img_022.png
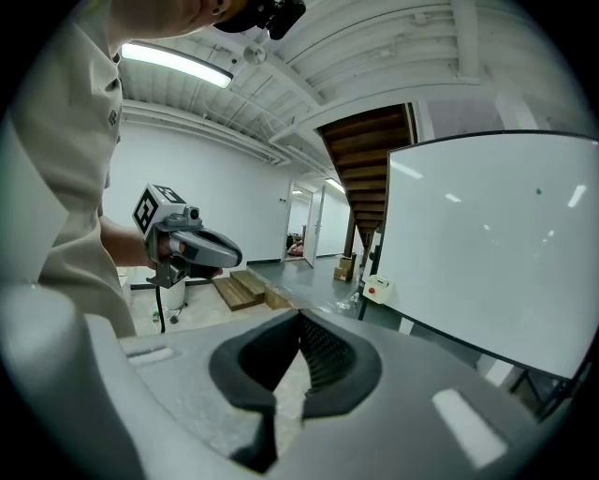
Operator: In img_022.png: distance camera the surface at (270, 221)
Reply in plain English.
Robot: That's 3.06 m.
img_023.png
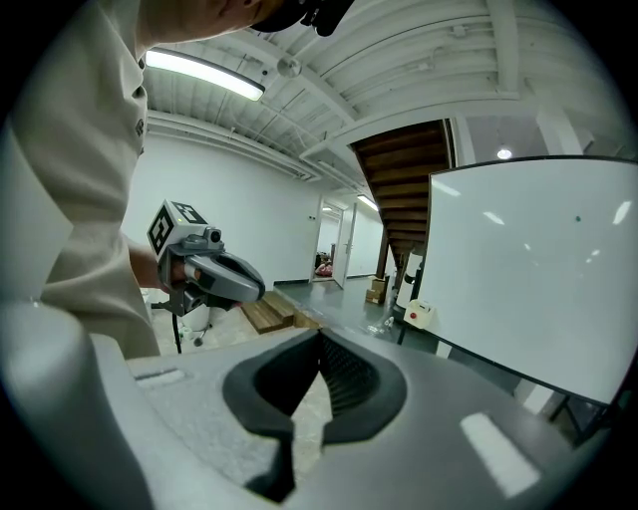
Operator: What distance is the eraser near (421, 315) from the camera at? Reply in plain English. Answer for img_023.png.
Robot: I'd estimate 0.62 m.
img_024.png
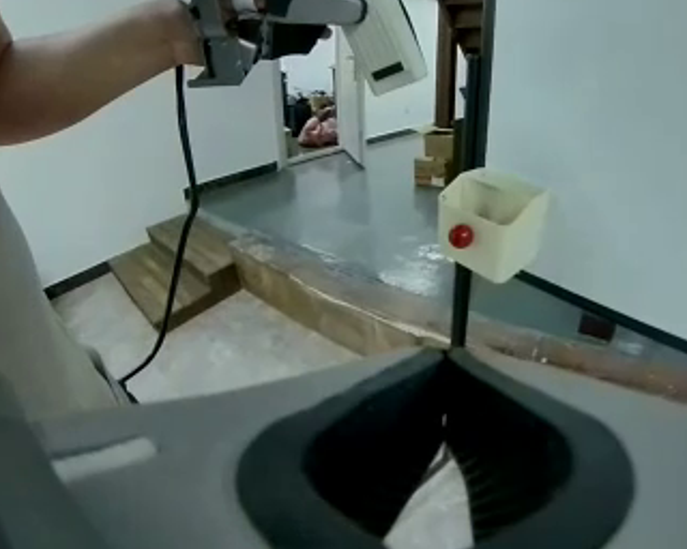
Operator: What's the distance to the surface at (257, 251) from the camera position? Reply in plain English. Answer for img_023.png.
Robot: Roughly 2.52 m from the viewpoint.
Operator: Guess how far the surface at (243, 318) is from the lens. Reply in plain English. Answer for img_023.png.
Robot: Maybe 1.94 m.
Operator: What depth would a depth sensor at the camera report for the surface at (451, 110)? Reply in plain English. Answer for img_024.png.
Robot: It's about 2.57 m away.
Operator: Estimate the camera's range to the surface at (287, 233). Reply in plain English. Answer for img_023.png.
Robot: About 2.92 m from the camera.
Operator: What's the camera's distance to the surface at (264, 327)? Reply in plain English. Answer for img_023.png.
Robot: I'd estimate 1.69 m.
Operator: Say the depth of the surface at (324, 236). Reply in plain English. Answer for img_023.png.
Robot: About 4.52 m.
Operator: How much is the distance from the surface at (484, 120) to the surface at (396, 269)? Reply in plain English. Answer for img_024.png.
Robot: Somewhere around 1.12 m.
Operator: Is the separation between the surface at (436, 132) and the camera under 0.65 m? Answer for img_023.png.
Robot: no
